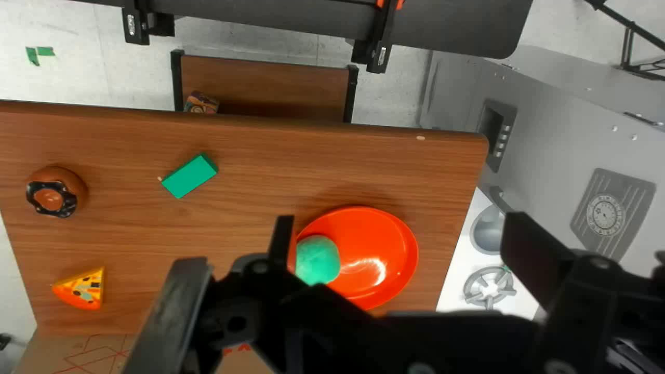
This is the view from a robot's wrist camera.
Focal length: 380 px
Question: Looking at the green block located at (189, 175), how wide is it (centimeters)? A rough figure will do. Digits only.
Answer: 3

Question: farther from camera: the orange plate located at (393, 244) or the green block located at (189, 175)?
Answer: orange plate

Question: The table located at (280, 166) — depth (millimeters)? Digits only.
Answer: 464

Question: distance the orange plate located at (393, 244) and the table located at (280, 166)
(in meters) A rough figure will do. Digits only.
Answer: 0.19

